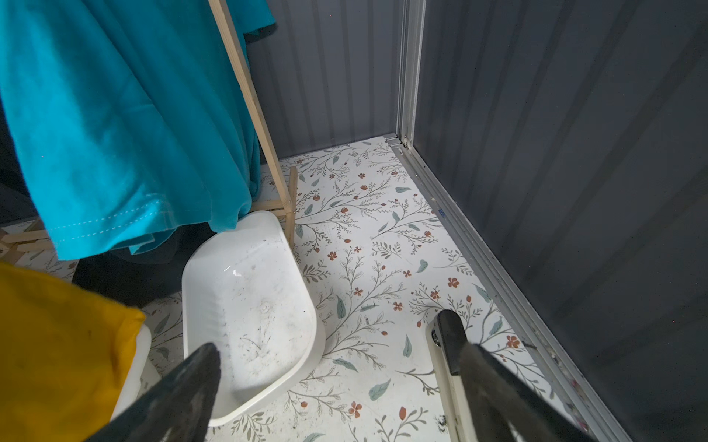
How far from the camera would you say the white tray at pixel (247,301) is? About 39.4 cm.
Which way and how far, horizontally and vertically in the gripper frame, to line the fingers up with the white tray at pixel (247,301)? 15.5 cm left, 20.0 cm down.
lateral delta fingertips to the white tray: 15.5 cm left.
